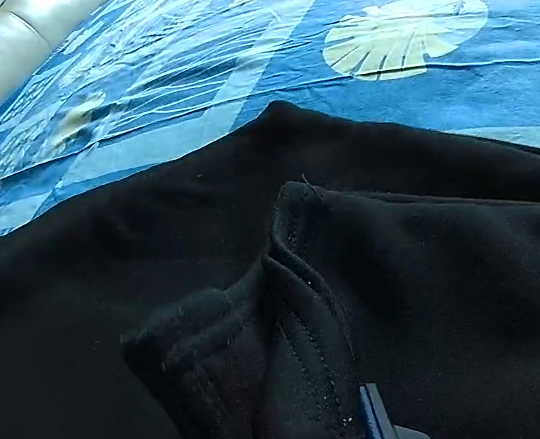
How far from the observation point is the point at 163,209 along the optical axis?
0.766 ft

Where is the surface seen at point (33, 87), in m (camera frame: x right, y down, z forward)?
(-0.588, -0.351, 0.949)

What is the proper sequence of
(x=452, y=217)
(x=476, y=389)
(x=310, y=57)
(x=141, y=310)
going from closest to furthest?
(x=476, y=389) < (x=452, y=217) < (x=141, y=310) < (x=310, y=57)

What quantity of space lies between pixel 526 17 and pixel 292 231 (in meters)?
0.24

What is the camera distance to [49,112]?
669 millimetres

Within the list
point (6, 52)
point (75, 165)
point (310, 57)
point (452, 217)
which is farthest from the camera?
point (6, 52)

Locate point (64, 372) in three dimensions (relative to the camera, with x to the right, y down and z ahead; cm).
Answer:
(-10.8, 7.5, 19.8)

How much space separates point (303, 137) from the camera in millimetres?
217

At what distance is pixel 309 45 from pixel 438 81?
13.2 cm

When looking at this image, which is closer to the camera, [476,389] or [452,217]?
[476,389]

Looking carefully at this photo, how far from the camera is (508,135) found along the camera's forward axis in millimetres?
185

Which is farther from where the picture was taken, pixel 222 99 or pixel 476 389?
pixel 222 99

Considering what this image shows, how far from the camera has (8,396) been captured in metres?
0.20

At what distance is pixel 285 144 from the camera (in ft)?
0.72

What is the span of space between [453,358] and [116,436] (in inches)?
5.39

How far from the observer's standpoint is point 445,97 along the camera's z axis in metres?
0.22

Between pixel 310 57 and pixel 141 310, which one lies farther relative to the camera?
pixel 310 57

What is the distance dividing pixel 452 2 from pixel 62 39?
1.22 meters

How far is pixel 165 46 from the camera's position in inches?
21.22

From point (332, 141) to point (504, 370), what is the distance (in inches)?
5.23

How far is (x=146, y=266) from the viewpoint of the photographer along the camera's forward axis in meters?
0.22

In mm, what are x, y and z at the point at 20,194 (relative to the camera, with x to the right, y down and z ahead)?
(-304, -42, 474)

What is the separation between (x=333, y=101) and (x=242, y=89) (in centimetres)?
9.5
